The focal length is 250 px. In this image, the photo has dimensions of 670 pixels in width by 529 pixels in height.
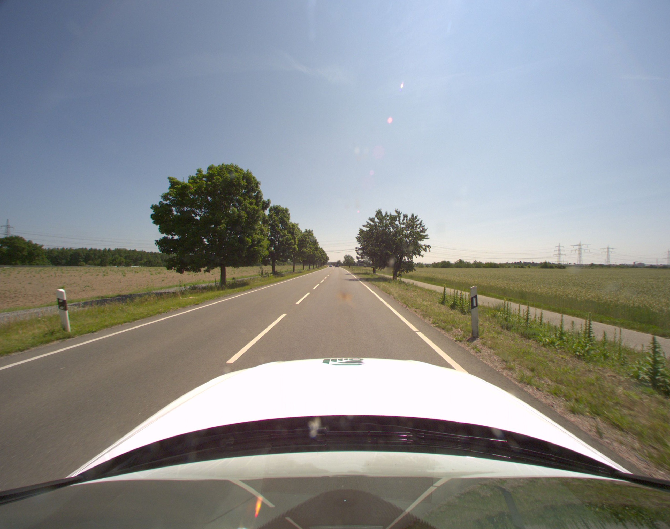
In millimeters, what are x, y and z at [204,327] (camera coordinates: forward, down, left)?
(6165, 1563, 3339)

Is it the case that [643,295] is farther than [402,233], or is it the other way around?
[402,233]

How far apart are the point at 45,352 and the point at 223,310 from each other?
4.18 meters

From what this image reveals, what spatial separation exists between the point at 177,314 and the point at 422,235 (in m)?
23.5

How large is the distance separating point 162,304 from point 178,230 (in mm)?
9089

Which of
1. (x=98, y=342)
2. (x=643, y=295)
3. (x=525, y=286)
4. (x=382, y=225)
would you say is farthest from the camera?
(x=382, y=225)

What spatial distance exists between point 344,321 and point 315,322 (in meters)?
0.77

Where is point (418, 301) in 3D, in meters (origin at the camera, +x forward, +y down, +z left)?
(10.31, 1.56, -3.26)

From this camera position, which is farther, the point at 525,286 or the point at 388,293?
the point at 525,286

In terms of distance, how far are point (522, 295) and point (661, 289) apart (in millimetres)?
7119

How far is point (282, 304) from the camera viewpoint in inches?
384

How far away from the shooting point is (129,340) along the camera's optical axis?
16.9 ft

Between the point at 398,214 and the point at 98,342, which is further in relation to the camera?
the point at 398,214

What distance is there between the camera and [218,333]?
5.58m

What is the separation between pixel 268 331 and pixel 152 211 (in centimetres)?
1685

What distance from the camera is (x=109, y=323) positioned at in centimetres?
655

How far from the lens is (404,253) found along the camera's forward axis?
2475 centimetres

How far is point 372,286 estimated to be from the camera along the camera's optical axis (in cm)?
1739

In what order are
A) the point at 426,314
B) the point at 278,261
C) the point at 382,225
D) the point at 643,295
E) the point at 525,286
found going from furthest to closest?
the point at 278,261 > the point at 382,225 > the point at 525,286 > the point at 643,295 > the point at 426,314

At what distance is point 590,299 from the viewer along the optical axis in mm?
12647

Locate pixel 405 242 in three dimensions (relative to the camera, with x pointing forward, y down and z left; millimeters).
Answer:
(25816, -2042, -6751)

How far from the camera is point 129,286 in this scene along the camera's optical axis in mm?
25545

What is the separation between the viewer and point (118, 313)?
28.0 ft
